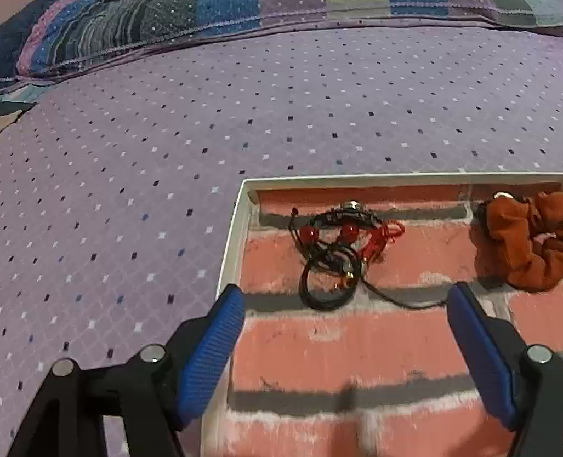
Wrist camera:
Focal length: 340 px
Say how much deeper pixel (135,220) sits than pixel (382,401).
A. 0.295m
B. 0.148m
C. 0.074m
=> B
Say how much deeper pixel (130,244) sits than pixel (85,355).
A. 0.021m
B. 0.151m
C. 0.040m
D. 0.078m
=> D
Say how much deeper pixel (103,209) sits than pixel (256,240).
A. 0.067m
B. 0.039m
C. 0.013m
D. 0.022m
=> A
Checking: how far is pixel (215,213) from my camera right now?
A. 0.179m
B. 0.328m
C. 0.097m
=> B
